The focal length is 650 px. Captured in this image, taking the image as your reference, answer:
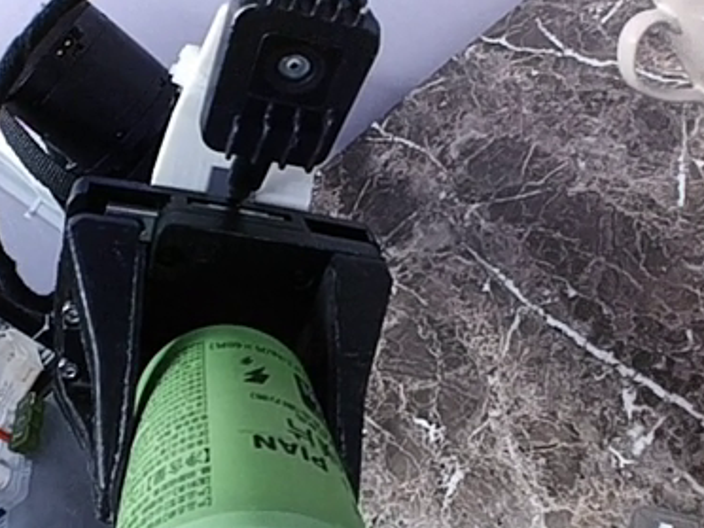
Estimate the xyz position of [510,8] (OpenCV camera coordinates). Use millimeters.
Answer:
(201, -315, 750)

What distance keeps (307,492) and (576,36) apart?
610 millimetres

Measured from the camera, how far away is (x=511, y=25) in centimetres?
67.8

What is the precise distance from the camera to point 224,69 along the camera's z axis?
0.150m

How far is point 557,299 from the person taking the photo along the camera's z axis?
43.8 cm

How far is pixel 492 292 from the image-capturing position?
477mm

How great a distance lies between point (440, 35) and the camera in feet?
2.431

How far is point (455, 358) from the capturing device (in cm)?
46.1

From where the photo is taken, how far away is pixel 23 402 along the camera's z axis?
0.813 meters

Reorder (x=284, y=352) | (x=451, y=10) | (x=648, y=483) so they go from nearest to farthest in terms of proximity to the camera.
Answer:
(x=284, y=352) → (x=648, y=483) → (x=451, y=10)

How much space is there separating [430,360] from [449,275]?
7.8 centimetres

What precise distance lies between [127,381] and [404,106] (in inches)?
24.02

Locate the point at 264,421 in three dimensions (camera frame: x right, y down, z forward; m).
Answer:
(-0.016, 0.029, 0.116)

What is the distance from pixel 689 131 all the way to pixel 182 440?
466mm

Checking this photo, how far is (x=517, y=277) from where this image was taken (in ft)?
1.543

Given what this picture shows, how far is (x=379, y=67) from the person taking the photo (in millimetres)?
734

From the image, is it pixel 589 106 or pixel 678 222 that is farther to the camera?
pixel 589 106

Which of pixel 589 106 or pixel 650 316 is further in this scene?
pixel 589 106

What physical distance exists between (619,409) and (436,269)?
0.207 metres

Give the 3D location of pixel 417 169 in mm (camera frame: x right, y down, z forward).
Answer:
(64, -92, 625)

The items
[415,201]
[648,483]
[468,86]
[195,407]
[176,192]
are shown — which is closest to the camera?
[195,407]

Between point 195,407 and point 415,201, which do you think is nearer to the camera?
point 195,407
